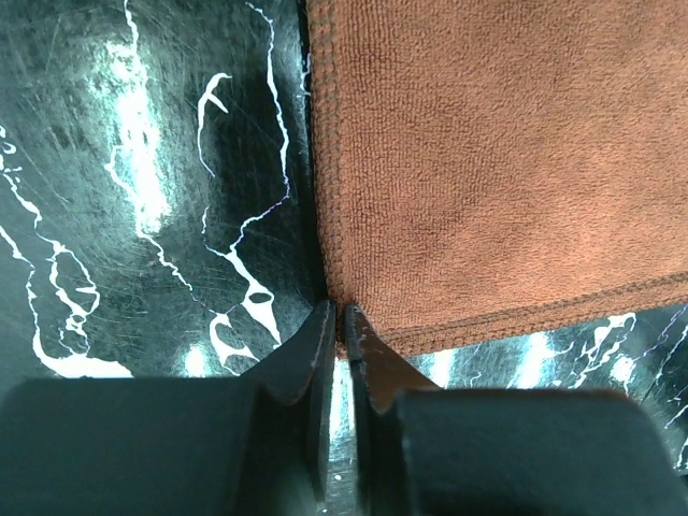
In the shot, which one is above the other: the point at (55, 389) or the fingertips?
the fingertips
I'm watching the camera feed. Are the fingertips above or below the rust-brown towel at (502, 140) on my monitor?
below
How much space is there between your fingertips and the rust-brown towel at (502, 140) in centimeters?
roughly 8 cm
